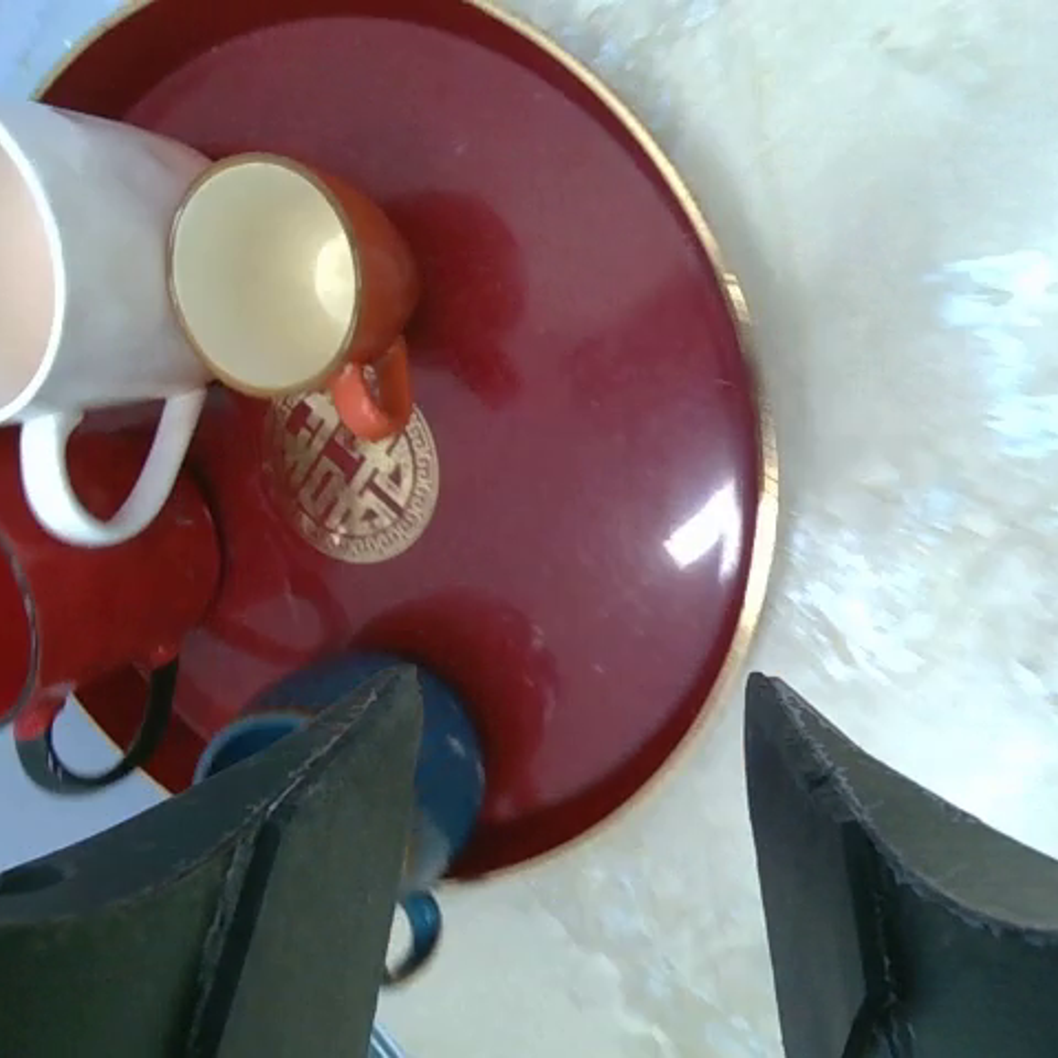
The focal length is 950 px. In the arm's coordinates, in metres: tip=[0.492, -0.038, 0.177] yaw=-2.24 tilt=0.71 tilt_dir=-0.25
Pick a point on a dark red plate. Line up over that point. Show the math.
Dark red plate: pixel (530, 549)
Where the gripper would land: (750, 533)
Gap right in the picture ≈ -0.077 m
Gap up in the picture ≈ -0.015 m
Picture right, in the arm's axes = (cos(yaw), sin(yaw)) = (cos(-2.24), sin(-2.24)) = (-0.620, -0.784)
Picture up, in the arm's axes = (-sin(yaw), cos(yaw)) = (0.784, -0.620)
Move = gap right × picture right + gap up × picture up = -0.077 × (-0.620, -0.784) + (-0.015) × (0.784, -0.620) = (0.036, 0.070) m
Target = tip + move = (0.492, -0.038) + (0.036, 0.070) = (0.528, 0.032) m
Length of the move = √(0.036² + 0.070²) = 0.079 m
Lined up before the move (within 0.02 m)? 0.079 ≥ 0.02, so no
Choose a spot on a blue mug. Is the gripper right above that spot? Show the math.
Blue mug: pixel (450, 776)
Where the gripper would land: (750, 533)
Gap right in the picture ≈ -0.092 m
Gap up in the picture ≈ -0.085 m
Picture right, in the arm's axes = (cos(yaw), sin(yaw)) = (cos(-2.24), sin(-2.24)) = (-0.620, -0.784)
Picture up, in the arm's axes = (-sin(yaw), cos(yaw)) = (0.784, -0.620)
Move = gap right × picture right + gap up × picture up = -0.092 × (-0.620, -0.784) + (-0.085) × (0.784, -0.620) = (-0.010, 0.125) m
Target = tip + move = (0.492, -0.038) + (-0.010, 0.125) = (0.482, 0.087) m
Length of the move = √((-0.010)² + 0.125²) = 0.125 m
Lined up (within 0.02 m)? 0.125 ≥ 0.02, so no
